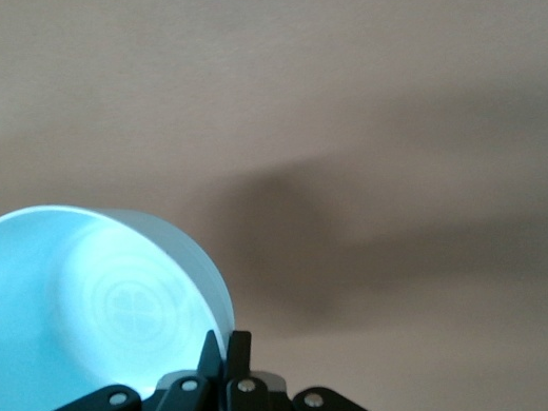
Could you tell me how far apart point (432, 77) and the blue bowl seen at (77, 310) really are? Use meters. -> My estimate is 0.219 meters.
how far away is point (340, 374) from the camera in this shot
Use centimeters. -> 29.5 centimeters from the camera.
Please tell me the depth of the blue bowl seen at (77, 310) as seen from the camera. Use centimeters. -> Estimated at 18.2 centimeters.
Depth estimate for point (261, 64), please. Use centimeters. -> Point (261, 64) sits about 24.4 centimeters away.
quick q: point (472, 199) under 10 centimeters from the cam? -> No
